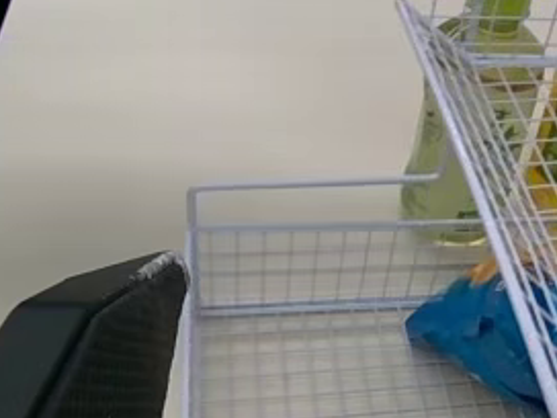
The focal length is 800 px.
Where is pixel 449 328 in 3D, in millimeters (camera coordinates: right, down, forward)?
(70, 49, 324)

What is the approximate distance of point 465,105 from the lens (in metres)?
0.266

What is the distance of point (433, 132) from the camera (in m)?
0.388

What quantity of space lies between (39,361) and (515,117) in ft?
1.073

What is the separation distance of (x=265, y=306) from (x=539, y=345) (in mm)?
237

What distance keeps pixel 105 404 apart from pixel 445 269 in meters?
0.349

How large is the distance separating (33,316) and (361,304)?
32.5 centimetres

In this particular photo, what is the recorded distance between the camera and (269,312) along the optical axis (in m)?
0.395

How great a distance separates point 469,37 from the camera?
31.0 centimetres

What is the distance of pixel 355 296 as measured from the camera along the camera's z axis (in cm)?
40.0

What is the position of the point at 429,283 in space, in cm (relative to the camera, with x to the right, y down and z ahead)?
(7.7, 3.8, 40.4)

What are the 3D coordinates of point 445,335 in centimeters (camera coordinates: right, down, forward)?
(7.0, 5.3, 33.0)

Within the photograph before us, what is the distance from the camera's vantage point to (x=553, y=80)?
14.49 inches

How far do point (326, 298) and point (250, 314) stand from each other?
0.124 feet

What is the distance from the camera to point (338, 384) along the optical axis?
36.2 cm

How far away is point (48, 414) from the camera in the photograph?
6.8 centimetres

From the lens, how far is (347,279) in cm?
40.9
